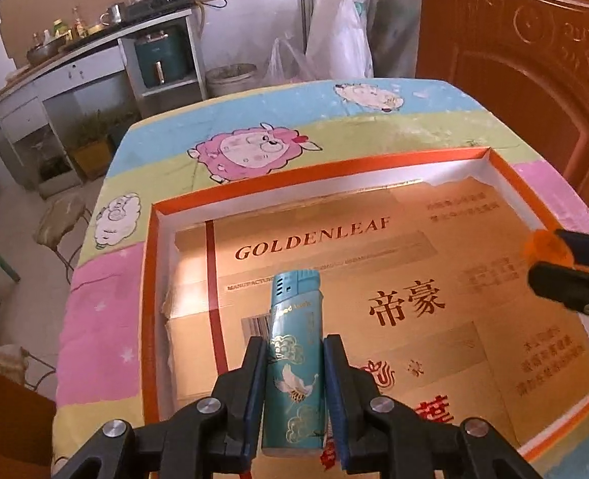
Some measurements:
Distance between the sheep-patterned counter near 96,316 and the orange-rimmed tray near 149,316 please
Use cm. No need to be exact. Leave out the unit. 7
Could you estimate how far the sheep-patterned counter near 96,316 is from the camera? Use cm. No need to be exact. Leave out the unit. 19
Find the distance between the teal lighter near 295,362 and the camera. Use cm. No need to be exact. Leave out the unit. 11
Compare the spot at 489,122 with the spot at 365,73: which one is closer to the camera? spot at 489,122
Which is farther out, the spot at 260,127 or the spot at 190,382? spot at 260,127
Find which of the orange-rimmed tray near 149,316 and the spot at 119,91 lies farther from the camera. spot at 119,91
